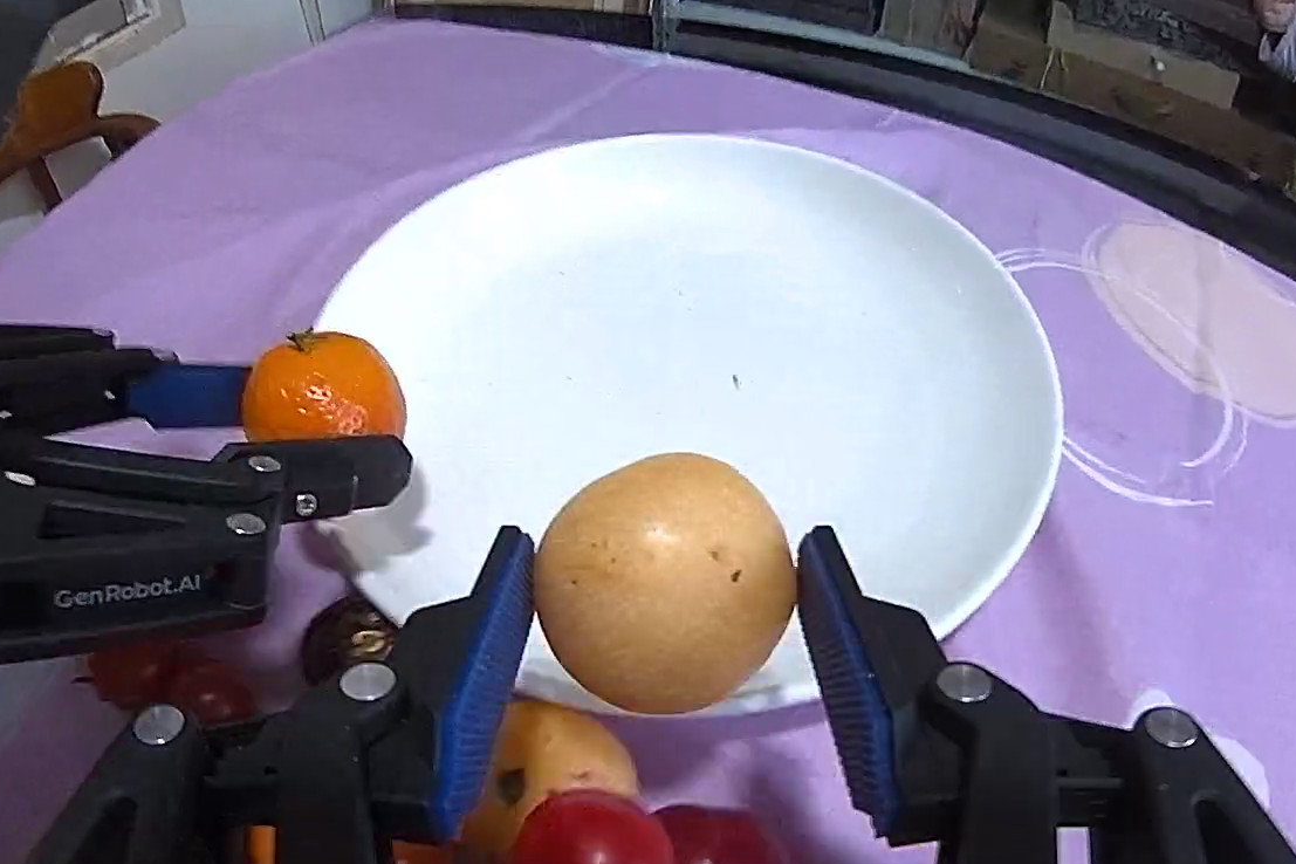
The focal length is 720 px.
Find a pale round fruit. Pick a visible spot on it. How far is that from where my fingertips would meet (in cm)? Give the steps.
Where the fingertips would meet: pixel (668, 567), depth: about 12.9 cm
Pale round fruit: pixel (664, 567), depth: about 10.5 cm
Ahead = object depth - fingertip depth = 10.5 - 12.9 = -2.4 cm
Right of the fingertips: about -0.1 cm
Down from the fingertips: about -0.7 cm
Total distance = sqrt(ahead^2 + right^2 + down^2) = sqrt((-2.4)^2 + (-0.1)^2 + (-0.7)^2) = 2.5 cm
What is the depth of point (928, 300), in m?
0.271
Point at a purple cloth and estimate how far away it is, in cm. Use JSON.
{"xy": [1256, 550], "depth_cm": 19.9}
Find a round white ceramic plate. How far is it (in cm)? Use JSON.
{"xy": [573, 313], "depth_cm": 28.5}
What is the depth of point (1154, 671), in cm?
16.9
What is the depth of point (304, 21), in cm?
127.5
